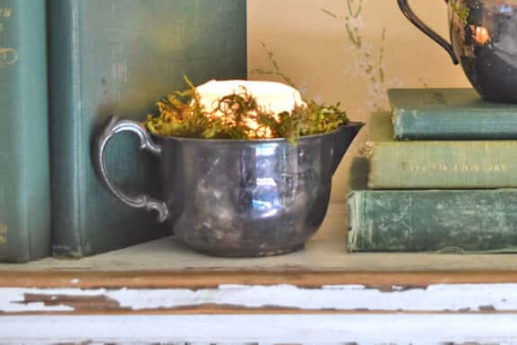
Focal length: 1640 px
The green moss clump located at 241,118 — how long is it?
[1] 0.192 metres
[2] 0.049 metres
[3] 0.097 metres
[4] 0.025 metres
3
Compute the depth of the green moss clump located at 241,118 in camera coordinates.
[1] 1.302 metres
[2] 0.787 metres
2
